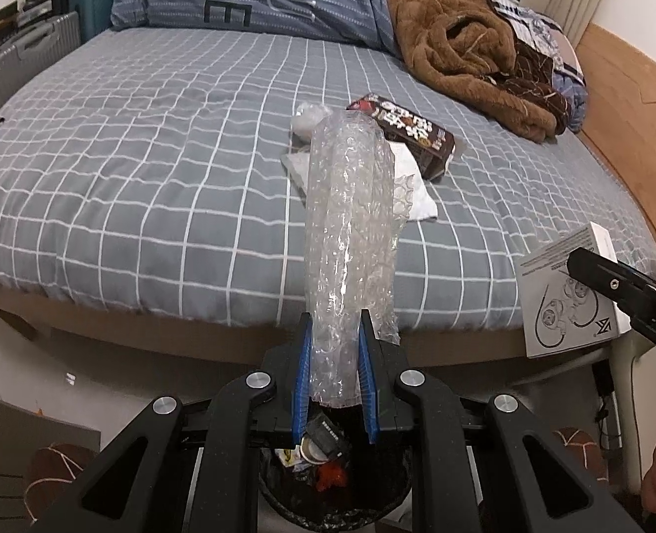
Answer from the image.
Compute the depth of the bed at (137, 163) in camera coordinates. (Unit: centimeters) 30.2
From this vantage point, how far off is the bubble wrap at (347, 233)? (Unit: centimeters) 12.2
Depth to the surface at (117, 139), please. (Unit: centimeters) 31.6
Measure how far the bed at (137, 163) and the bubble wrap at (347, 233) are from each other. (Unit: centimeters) 31.9
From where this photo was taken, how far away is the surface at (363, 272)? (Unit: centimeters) 12.3
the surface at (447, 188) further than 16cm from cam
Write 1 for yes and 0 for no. 1
